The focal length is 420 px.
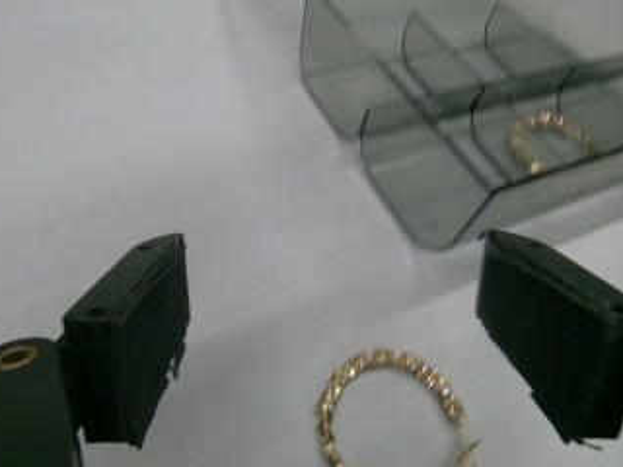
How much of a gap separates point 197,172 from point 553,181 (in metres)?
0.126

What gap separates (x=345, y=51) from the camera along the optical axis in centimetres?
16.6

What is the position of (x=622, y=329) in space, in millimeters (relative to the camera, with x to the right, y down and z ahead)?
(46, 14, 65)

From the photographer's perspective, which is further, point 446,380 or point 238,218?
point 238,218

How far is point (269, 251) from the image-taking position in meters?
0.151

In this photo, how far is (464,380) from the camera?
0.448 ft

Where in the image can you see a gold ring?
[390, 401]

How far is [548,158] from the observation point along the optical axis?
20.2cm

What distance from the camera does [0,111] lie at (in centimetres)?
16.8

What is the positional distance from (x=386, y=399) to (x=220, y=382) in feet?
0.164

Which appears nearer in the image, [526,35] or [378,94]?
[378,94]

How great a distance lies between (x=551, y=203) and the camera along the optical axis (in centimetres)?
16.2

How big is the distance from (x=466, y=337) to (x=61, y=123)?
0.582 feet

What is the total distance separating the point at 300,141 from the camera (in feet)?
0.611

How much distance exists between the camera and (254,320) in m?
0.136

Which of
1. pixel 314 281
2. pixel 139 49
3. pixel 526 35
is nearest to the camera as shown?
pixel 314 281

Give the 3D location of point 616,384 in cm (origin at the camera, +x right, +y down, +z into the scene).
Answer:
(4.7, 2.4, 6.8)
